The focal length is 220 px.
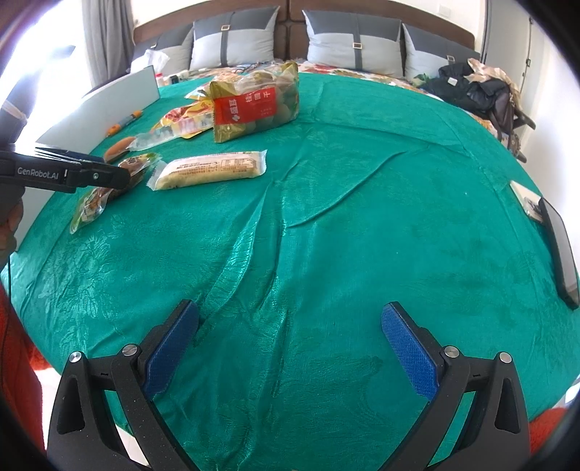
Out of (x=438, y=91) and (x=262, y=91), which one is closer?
(x=262, y=91)

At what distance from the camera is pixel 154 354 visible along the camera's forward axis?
6.3 cm

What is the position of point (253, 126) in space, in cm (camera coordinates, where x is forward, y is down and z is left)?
(22.3, -12.4, 3.7)

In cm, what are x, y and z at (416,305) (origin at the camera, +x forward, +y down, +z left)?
(11.0, 3.8, -7.5)

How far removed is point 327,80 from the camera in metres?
0.418

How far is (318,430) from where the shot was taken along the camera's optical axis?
0.244ft

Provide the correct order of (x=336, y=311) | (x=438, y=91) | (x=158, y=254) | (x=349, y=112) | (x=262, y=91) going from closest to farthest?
(x=336, y=311)
(x=158, y=254)
(x=262, y=91)
(x=349, y=112)
(x=438, y=91)

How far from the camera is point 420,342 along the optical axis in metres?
0.070

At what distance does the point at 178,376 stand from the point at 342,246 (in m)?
0.121

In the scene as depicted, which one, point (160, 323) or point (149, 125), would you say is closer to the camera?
point (160, 323)

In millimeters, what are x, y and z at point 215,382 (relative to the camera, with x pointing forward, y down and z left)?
(89, 70, 35)

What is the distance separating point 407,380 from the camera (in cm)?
8.6

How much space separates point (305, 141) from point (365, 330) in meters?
0.190

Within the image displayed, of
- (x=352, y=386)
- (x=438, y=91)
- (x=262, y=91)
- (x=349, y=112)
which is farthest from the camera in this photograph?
(x=438, y=91)

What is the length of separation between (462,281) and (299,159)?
169 millimetres

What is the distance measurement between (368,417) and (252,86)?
0.286 metres

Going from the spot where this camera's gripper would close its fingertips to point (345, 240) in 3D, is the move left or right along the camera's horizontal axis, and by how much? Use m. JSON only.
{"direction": "right", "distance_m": 0.036}

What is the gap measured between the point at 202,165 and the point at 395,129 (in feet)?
0.806

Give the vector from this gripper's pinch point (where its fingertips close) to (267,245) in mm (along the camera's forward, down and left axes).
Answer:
(9, -33, 13)

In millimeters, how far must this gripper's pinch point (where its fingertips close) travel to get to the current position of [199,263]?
59

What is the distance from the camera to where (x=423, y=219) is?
15.0 centimetres

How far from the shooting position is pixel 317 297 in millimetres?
117

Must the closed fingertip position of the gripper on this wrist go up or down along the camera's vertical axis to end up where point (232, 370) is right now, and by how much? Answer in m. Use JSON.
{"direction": "down", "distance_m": 0.027}

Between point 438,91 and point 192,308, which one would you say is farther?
point 438,91

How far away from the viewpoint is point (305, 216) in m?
0.152

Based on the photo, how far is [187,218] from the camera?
155 millimetres

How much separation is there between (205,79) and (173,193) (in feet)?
1.800
